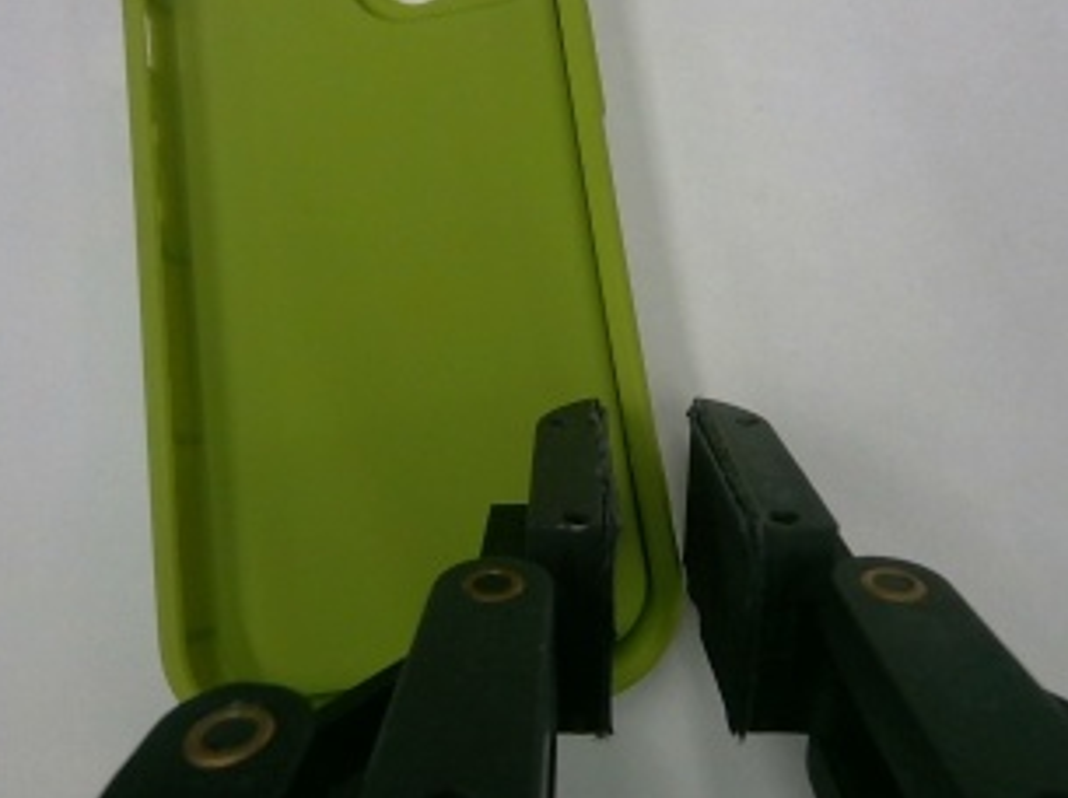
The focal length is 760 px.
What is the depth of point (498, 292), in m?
0.126
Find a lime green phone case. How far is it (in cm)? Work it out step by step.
Position in the image: (386, 302)
Opposite edges: (144, 352), (630, 325)
Span in pixels = sqrt((630 - 144)^2 + (352 - 325)^2) = 487 px
Actual span ≈ 8.1 cm
Depth = focal length * actual span / span in pixels = 760 * 8.1 / 487 = 12.6 cm
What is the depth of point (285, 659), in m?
0.111
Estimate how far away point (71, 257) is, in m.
0.134
